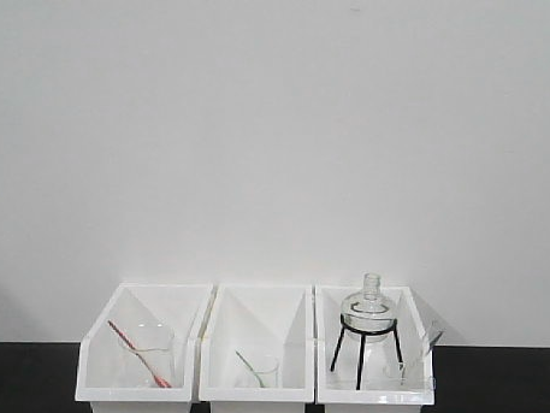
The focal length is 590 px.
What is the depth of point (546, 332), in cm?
100.7
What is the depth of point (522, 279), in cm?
96.7
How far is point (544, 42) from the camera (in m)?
0.819
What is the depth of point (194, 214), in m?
0.924
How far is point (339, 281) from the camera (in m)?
0.963
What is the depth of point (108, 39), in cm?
83.0
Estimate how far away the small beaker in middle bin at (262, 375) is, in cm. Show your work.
Endpoints: (243, 375), (281, 375)
True size ≈ 5.9 cm
Size in pixels = 281 - 243 = 38 px
Depth = focal length × true size / size in pixels = 590 × 5.9 / 38 = 91.6 cm
